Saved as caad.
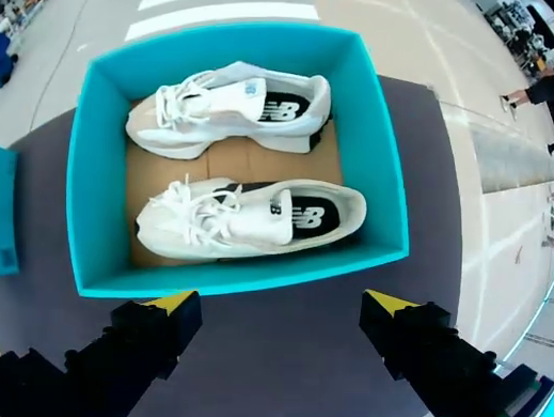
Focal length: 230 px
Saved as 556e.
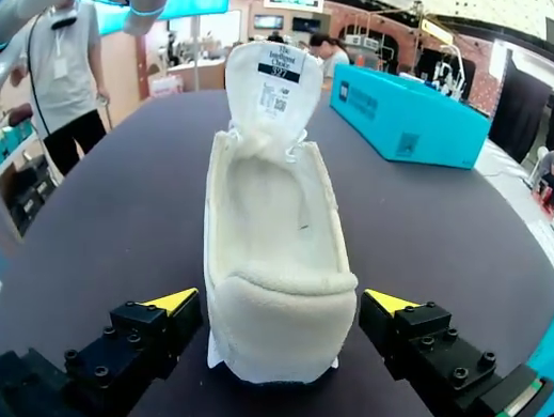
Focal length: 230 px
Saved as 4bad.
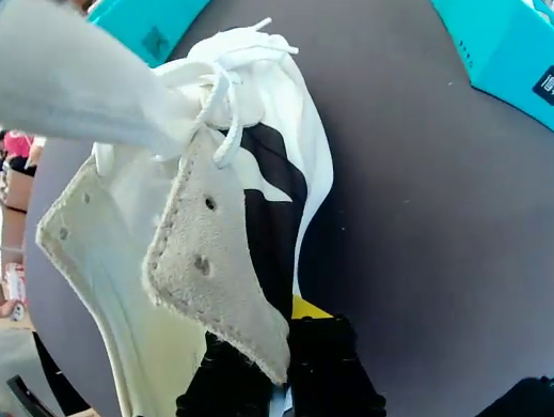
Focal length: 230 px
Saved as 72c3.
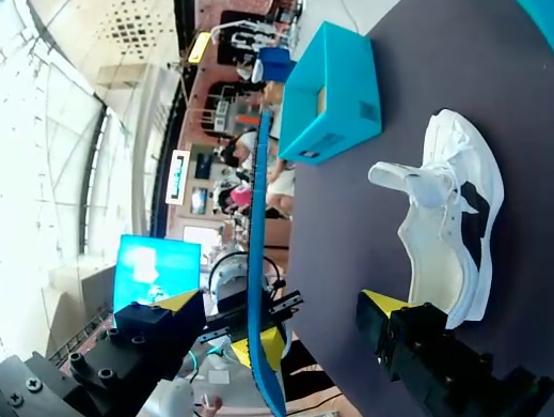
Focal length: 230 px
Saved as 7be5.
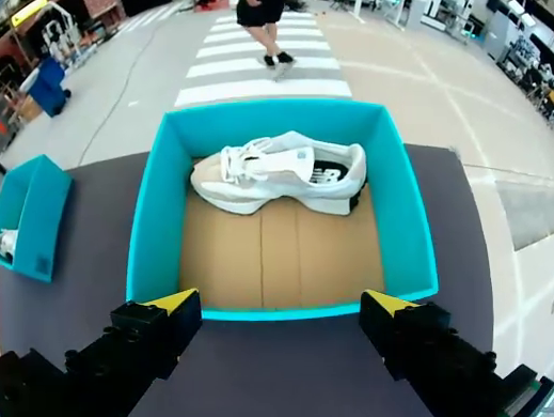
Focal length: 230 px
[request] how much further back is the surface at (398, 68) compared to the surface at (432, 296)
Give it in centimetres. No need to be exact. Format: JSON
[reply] {"estimate_cm": 155}
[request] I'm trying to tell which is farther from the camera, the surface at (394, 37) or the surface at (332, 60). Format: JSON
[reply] {"estimate": "surface at (394, 37)"}
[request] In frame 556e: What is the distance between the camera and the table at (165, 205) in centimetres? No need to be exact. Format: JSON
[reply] {"estimate_cm": 25}
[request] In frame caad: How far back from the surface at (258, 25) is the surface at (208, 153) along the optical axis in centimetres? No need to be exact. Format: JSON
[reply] {"estimate_cm": 12}
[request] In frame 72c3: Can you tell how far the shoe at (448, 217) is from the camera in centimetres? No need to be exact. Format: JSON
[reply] {"estimate_cm": 17}
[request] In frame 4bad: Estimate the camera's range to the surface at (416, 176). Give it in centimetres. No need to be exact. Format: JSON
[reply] {"estimate_cm": 16}
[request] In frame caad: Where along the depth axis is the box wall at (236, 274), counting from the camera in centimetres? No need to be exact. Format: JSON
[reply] {"estimate_cm": 22}
